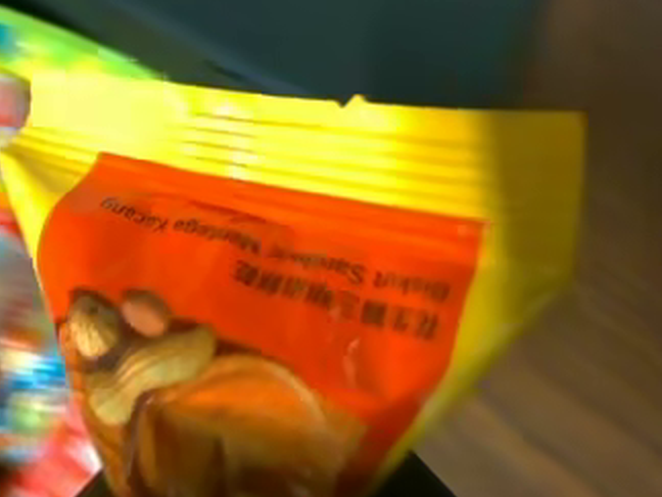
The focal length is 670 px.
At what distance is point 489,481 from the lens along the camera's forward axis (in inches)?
10.88

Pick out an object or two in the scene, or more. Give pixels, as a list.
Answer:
- bag [262, 336]

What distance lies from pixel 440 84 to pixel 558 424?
14.9 centimetres

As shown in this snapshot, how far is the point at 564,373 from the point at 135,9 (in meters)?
0.215

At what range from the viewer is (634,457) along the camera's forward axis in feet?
0.930

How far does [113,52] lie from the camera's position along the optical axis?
233 millimetres

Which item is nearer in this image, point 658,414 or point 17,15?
point 17,15

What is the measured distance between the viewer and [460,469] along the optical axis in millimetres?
275

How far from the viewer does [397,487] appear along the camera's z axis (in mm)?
72

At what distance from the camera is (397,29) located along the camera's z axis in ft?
0.742

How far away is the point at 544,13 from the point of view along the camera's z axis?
0.288m

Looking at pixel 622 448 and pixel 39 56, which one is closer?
pixel 39 56

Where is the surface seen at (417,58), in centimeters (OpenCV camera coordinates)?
(2.8, -6.3, 22.3)

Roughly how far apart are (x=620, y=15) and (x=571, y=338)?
0.452 feet

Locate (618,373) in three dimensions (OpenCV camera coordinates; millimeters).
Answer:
(115, 50, 284)

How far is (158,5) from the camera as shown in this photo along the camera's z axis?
0.190 m

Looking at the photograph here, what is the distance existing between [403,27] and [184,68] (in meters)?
0.076
